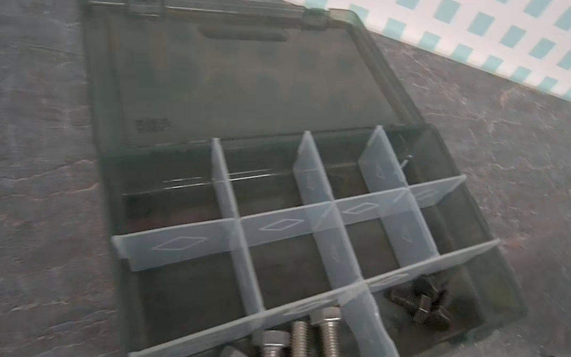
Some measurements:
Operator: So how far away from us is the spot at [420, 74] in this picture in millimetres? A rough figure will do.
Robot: approximately 476 mm
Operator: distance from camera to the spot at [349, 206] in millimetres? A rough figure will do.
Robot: approximately 287 mm
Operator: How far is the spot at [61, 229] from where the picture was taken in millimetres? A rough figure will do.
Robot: approximately 282 mm
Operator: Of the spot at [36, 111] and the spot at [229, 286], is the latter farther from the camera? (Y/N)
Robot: N
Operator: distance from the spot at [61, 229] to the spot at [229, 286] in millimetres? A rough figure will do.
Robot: approximately 121 mm
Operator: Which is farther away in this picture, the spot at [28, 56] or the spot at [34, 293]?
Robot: the spot at [28, 56]
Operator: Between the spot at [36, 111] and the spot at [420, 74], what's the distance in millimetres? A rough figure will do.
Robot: approximately 414 mm
